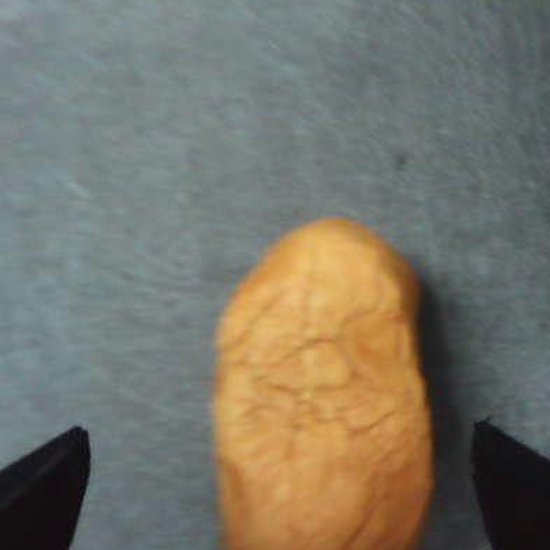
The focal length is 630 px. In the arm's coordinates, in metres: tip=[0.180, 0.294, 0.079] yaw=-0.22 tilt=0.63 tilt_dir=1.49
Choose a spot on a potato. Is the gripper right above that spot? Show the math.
Potato: pixel (325, 410)
Spot straight below the gripper: (289, 447)
Error right in the image ≈ 0.008 m
Error up in the image ≈ 0.008 m
Image right, in the arm's axes = (cos(yaw), sin(yaw)) = (cos(-0.22), sin(-0.22)) = (0.976, -0.218)
Image up, in the arm's axes = (-sin(yaw), cos(yaw)) = (0.218, 0.976)
Move = error right × image right + error up × image up = 0.008 × (0.976, -0.218) + 0.008 × (0.218, 0.976) = (0.010, 0.006) m
Target = tip + move = (0.180, 0.294) + (0.010, 0.006) = (0.190, 0.300) m
Distance to move = √(0.010² + 0.006²) = 0.012 m
Lined up (within 0.02 m)? 0.012 < 0.02, so yes
